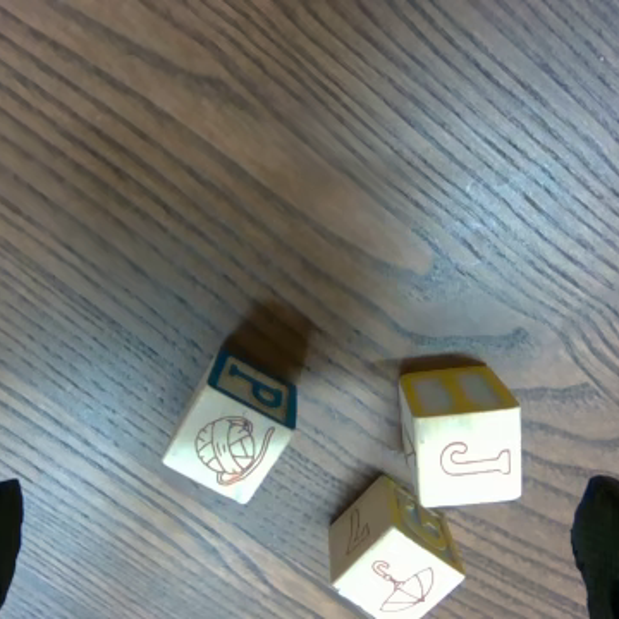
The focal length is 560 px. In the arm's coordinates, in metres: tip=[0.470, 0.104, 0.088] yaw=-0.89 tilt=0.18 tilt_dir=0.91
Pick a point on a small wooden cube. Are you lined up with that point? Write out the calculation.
Small wooden cube: at (232, 432)
Going straight down, the gripper lands at: (284, 334)
Error right in the picture ≈ -0.014 m
Error up in the picture ≈ -0.020 m
Picture right, in the arm's axes = (cos(yaw), sin(yaw)) = (cos(-0.89), sin(-0.89)) = (0.629, -0.777)
Picture up, in the arm's axes = (-sin(yaw), cos(yaw)) = (0.777, 0.629)
Move = error right × picture right + error up × picture up = -0.014 × (0.629, -0.777) + (-0.020) × (0.777, 0.629) = (-0.024, -0.002) m
New position = tip + move = (0.470, 0.104) + (-0.024, -0.002) = (0.446, 0.102) m
Length of the move = √((-0.024)² + (-0.002)²) = 0.024 m
Lined up (within 0.02 m)? 0.024 ≥ 0.02, so no
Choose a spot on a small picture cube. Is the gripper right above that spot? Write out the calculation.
Small picture cube: at (458, 404)
Going straight down, the gripper lands at: (284, 334)
Error right in the picture ≈ 0.051 m
Error up in the picture ≈ -0.012 m
Picture right, in the arm's axes = (cos(yaw), sin(yaw)) = (cos(-0.89), sin(-0.89)) = (0.629, -0.777)
Picture up, in the arm's axes = (-sin(yaw), cos(yaw)) = (0.777, 0.629)
Move = error right × picture right + error up × picture up = 0.051 × (0.629, -0.777) + (-0.012) × (0.777, 0.629) = (0.023, -0.047) m
New position = tip + move = (0.470, 0.104) + (0.023, -0.047) = (0.493, 0.057) m
Length of the move = √(0.023² + (-0.047)²) = 0.052 m
Lined up (within 0.02 m)? 0.052 ≥ 0.02, so no
